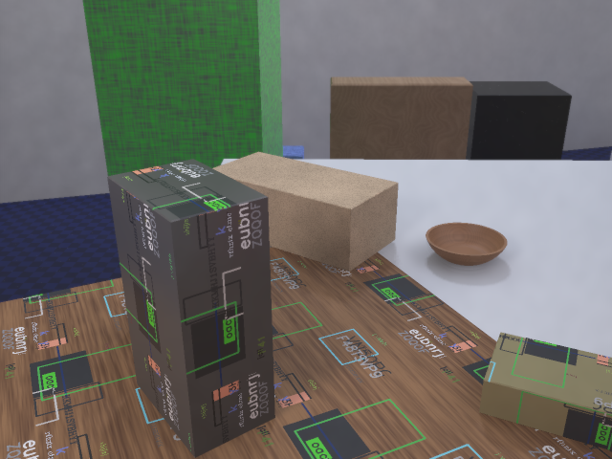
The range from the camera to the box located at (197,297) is 36.7 cm.
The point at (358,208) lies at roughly 63.4 cm from the camera.
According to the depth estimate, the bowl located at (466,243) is 70.8 cm from the camera.
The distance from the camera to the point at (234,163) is 76.1 cm.
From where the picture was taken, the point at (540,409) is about 42.5 cm away.
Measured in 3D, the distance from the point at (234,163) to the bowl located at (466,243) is 29.5 cm.
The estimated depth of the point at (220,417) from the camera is 41.1 cm.
